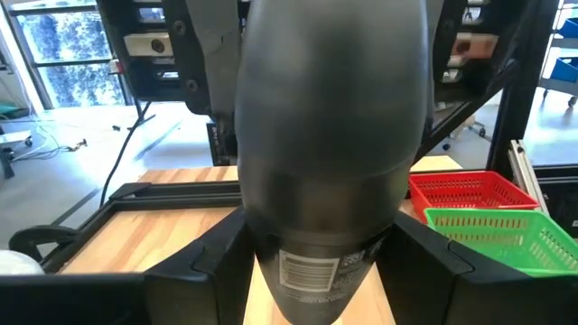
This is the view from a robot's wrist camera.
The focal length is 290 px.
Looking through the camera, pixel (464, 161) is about 2.50 m away.
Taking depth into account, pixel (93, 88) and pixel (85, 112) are 0.42 m apart.
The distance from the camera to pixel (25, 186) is 2.66 m.
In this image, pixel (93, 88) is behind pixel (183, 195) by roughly 3.77 m.
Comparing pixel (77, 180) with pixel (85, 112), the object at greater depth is pixel (85, 112).
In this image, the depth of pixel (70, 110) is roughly 4.52 m.
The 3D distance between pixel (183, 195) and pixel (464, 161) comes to 2.57 m.
